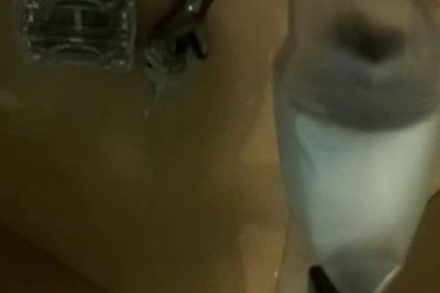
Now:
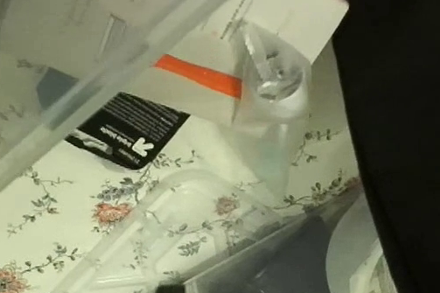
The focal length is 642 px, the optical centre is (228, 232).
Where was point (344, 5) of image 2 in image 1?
out of view
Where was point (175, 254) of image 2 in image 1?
out of view
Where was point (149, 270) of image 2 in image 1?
out of view
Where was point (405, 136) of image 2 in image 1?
out of view
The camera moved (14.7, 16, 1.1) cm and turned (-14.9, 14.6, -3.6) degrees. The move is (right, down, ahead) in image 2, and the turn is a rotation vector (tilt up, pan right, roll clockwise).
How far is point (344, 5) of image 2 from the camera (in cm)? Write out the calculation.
Match in image 1: out of view, so can't triangulate
Estimated depth ≈ 40.4 cm
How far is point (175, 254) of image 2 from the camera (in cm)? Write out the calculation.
Match in image 1: out of view, so can't triangulate
Estimated depth ≈ 61.4 cm
